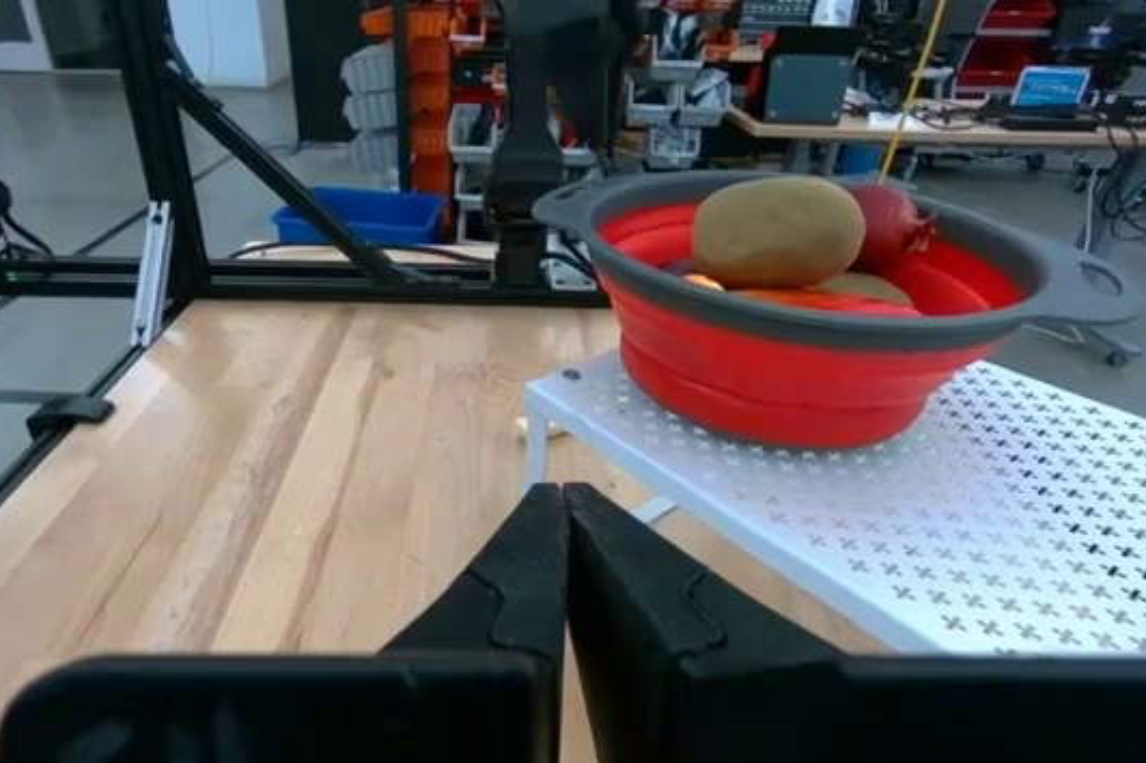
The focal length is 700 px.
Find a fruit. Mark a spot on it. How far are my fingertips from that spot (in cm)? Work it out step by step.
Where the fingertips would meet: pixel (557, 509), depth ≈ 10.9 cm
Fruit: pixel (776, 225), depth ≈ 29.6 cm
Ahead = object depth − fingertip depth = 29.6 − 10.9 = 18.7 cm
Right of the fingertips ≈ 11.2 cm
Down from the fingertips ≈ -8.9 cm
Straight-line distance = √(ahead² + right² + down²) = √(18.7² + 11.2² + (-8.9)²) = 23.5 cm
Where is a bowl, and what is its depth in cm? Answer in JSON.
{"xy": [791, 376], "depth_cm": 25.7}
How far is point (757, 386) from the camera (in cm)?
27.0
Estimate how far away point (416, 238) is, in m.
2.305
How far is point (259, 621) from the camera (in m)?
0.390
